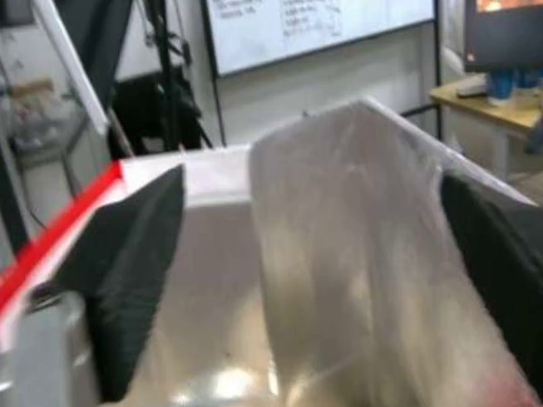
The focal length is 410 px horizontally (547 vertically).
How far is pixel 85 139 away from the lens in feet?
6.279

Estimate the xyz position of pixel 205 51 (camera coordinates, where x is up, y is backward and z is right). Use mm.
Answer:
(662, -2299, -383)

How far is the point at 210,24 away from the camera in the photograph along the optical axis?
7.049 feet

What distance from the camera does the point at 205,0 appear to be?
2113 millimetres

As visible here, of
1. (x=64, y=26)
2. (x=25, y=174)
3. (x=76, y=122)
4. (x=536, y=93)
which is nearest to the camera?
(x=64, y=26)

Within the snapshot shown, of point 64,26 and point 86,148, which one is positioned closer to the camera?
point 64,26

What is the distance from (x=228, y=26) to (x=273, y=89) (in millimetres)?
457

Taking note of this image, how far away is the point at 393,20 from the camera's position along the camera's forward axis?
243.7cm

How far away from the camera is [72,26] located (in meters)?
0.983

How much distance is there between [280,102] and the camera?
2553 mm

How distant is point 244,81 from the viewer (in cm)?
244.6

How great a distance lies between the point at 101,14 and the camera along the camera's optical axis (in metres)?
1.030

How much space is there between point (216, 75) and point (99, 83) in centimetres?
123.4

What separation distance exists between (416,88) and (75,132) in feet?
7.157

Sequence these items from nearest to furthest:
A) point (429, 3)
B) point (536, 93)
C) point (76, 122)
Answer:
1. point (536, 93)
2. point (76, 122)
3. point (429, 3)

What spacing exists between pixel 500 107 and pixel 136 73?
6.811 feet

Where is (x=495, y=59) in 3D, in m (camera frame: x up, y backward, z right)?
(0.301, -1.091, 0.621)

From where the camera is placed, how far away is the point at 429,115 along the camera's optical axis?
9.349ft

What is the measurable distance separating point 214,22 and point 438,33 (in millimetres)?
1473

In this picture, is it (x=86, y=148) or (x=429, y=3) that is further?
(x=429, y=3)

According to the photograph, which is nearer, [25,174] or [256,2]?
[25,174]

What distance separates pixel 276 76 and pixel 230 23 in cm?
43.0

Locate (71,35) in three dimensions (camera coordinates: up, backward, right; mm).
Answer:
(312, -981, -496)
